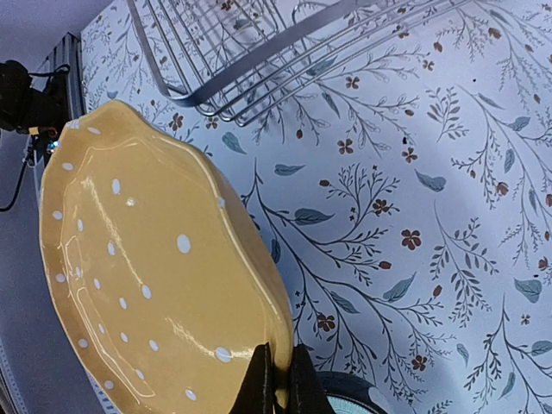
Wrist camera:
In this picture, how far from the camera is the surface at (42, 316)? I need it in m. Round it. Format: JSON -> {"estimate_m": 0.34}
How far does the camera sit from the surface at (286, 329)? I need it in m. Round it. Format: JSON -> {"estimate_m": 0.08}
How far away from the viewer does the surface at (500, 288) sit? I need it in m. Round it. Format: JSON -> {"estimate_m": 0.19}
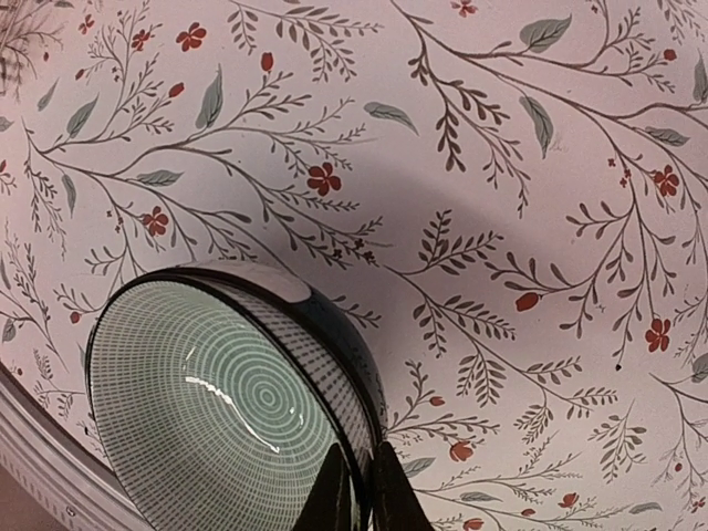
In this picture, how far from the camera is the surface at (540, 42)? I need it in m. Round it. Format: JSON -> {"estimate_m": 0.14}
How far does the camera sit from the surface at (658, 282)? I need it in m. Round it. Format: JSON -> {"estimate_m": 0.14}
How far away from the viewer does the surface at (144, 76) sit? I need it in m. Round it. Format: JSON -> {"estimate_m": 0.16}
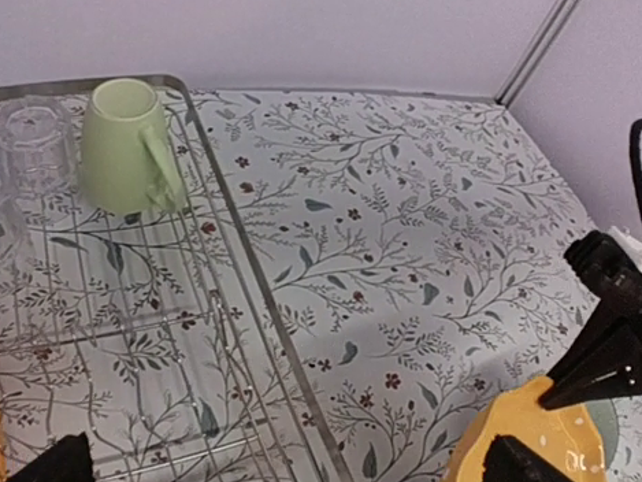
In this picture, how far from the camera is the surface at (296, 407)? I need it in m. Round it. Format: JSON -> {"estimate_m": 0.38}
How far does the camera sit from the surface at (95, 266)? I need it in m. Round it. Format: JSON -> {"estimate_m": 0.39}
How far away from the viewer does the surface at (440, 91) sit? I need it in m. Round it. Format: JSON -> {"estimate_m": 0.83}
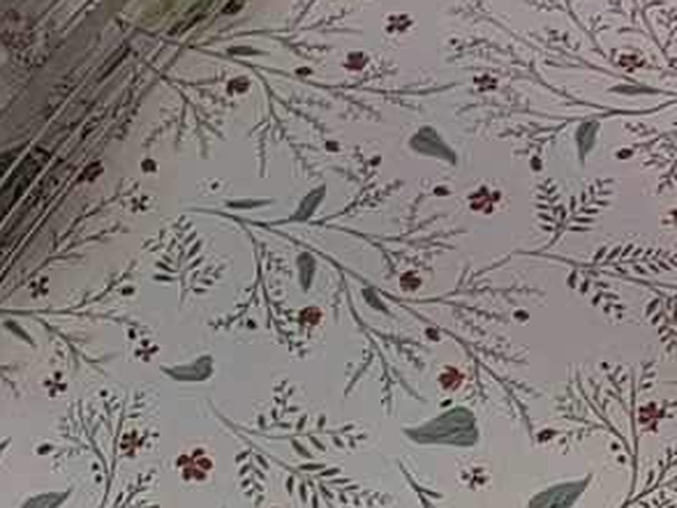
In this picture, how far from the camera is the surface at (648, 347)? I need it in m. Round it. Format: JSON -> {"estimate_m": 0.36}
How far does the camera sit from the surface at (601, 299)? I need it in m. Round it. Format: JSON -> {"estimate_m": 0.37}
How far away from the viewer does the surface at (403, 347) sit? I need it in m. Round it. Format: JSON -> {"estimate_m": 0.38}
